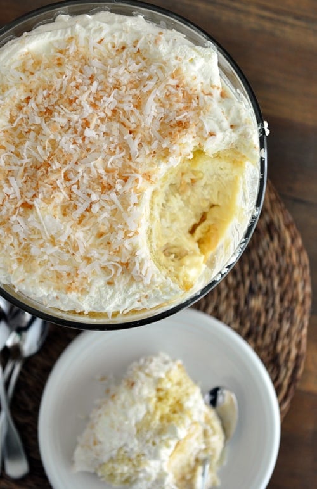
Guess how far point 60,104 is from the lens. Report lengths in centimeters. No need to be exact. Spell it out. Answer: fifty-two centimetres
Compute the norm of the vector from the dessert serving at pixel 152,430 to the silver spoon at pixel 224,408. Report lengths in centimeters. No need to be exact. Spell it out. Answer: six centimetres
Please verify whether the lens is less than 30 centimetres from the dessert serving at pixel 152,430. Answer: no
Estimate the camera's range to the metal utensil at pixel 24,348. Report lengths in centimeters. No need to be exact. Spell it out. Answer: sixty-seven centimetres
Now find how far the metal utensil at pixel 24,348 is from point 290,16. Report lengths in centimeters. No need to be exact. Spell it out. Answer: thirty-three centimetres
point 58,184 further from lens than point 293,410 Answer: no
